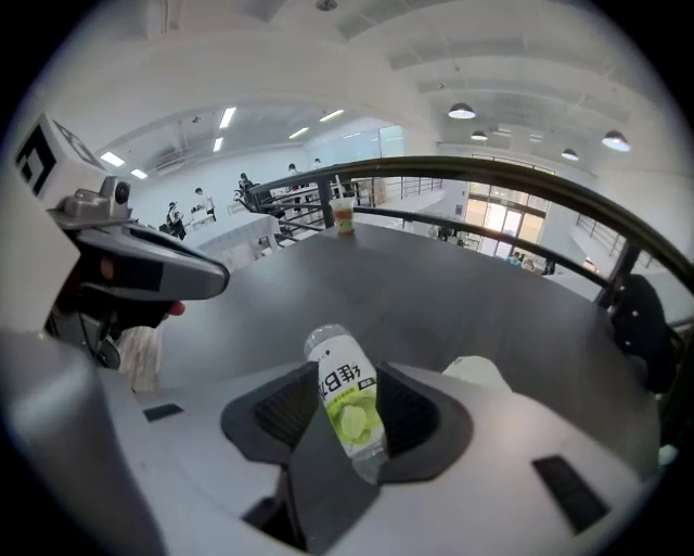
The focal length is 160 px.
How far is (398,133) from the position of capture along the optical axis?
347.6cm

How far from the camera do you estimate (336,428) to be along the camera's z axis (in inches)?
4.48

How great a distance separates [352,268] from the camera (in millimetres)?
408

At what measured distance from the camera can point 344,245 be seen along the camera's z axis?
525 millimetres

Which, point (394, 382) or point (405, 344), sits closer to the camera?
point (394, 382)

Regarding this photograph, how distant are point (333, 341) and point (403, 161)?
66.4 centimetres

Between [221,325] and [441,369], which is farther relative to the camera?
[221,325]

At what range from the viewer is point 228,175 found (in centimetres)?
418.8

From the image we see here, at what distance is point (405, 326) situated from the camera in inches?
10.04

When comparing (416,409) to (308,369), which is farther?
(308,369)

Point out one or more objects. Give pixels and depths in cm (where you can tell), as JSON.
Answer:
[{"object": "dark bench", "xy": [455, 293], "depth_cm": 29.7}, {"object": "clear green-labelled plastic bottle", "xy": [347, 407]}]

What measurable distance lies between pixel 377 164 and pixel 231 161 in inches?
251.04

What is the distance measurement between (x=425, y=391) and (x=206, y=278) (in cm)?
14.6

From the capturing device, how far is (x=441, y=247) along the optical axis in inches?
18.11

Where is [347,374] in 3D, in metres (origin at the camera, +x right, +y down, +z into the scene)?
(-0.001, 0.086, 0.140)

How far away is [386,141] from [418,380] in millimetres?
5583

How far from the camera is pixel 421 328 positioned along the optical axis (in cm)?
24.7

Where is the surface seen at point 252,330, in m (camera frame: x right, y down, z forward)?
(-0.182, 0.093, 0.277)
